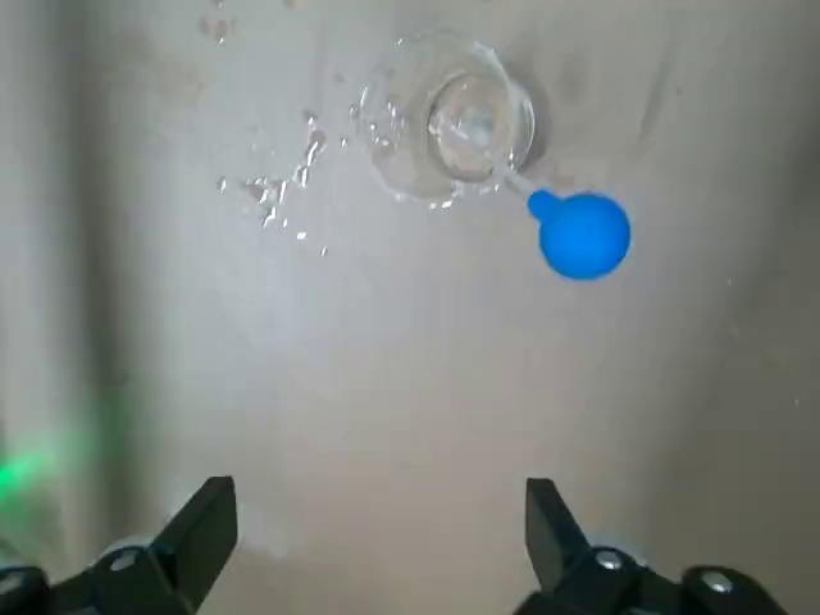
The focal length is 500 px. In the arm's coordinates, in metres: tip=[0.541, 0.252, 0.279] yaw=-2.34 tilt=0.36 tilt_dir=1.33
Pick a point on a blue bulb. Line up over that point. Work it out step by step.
Blue bulb: pixel (584, 227)
Spot straight below the gripper: (506, 283)
Gap right in the image ~ 0.054 m
Gap up in the image ~ 0.073 m
Image right, in the arm's axes = (cos(yaw), sin(yaw)) = (cos(-2.34), sin(-2.34)) = (-0.696, -0.718)
Image up, in the arm's axes = (-sin(yaw), cos(yaw)) = (0.718, -0.696)
Move = gap right * image right + gap up * image up = 0.054 * (-0.696, -0.718) + 0.073 * (0.718, -0.696) = (0.015, -0.090) m
New position = tip + move = (0.541, 0.252) + (0.015, -0.090) = (0.556, 0.162) m
Distance to move = sqrt(0.015**2 + (-0.090)**2) = 0.091 m
Lined up already (within 0.02 m)? 0.091 >= 0.02, so no
